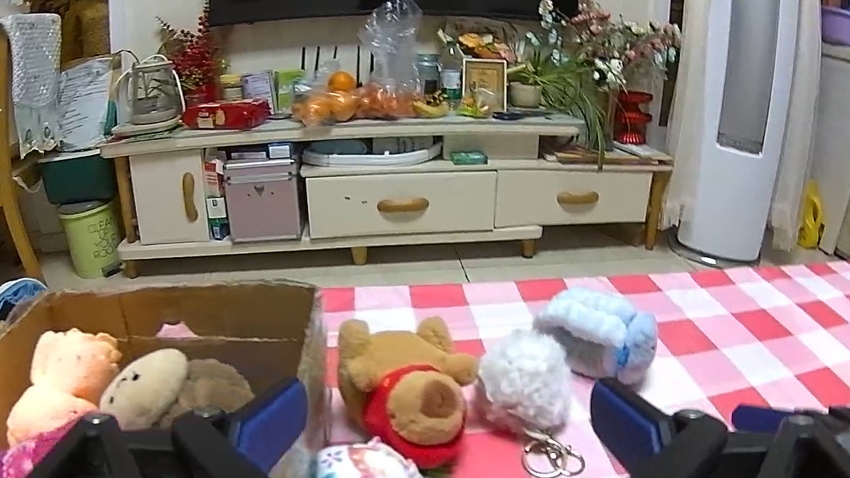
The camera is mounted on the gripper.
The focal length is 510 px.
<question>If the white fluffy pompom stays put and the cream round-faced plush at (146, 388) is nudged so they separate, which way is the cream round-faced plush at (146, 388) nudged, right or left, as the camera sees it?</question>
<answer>left</answer>
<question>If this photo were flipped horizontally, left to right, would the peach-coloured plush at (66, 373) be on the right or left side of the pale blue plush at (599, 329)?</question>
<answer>right</answer>
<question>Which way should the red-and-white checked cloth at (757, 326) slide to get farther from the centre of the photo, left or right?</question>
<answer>right</answer>
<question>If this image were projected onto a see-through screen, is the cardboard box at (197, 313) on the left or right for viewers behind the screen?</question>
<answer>right</answer>
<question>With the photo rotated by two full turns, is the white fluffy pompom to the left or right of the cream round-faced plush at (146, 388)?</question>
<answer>right</answer>
